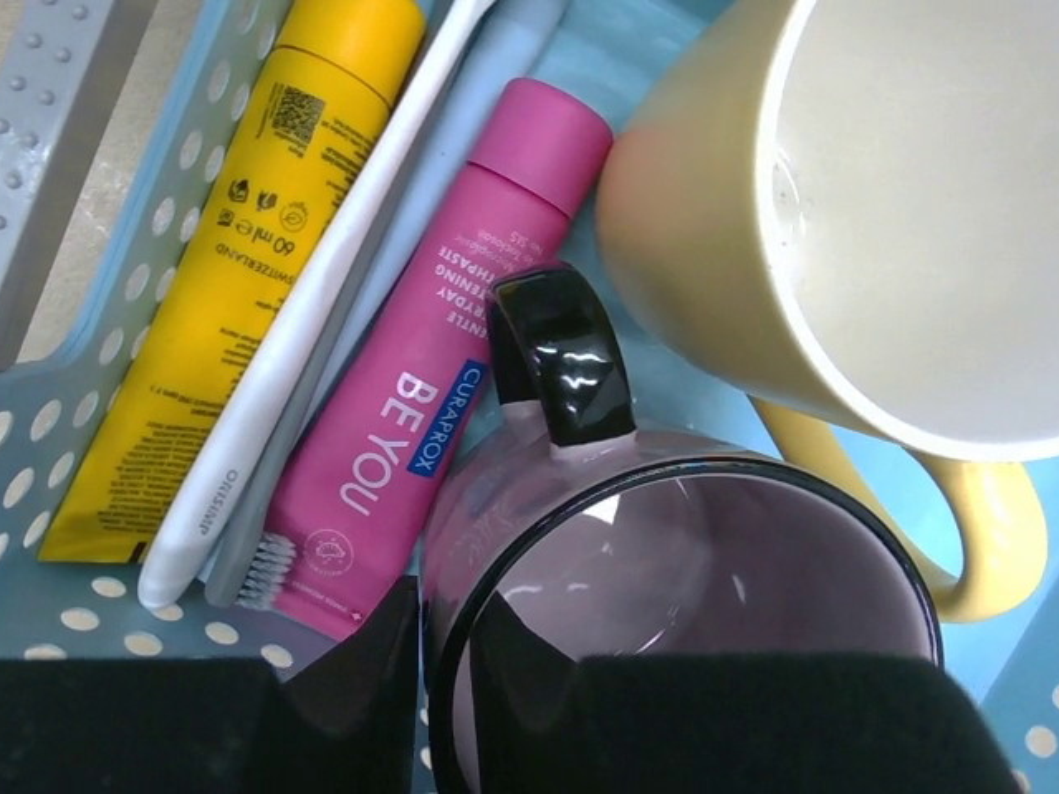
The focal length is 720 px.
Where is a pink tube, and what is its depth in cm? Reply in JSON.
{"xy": [366, 470], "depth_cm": 17.8}
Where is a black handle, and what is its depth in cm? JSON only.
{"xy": [546, 306], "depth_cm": 11.4}
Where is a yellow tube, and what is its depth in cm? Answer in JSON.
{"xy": [326, 90], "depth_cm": 15.3}
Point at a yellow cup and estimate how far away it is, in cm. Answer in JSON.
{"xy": [872, 232], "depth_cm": 15.4}
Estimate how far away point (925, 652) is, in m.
0.116
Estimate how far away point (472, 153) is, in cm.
16.6
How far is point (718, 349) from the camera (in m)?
0.122
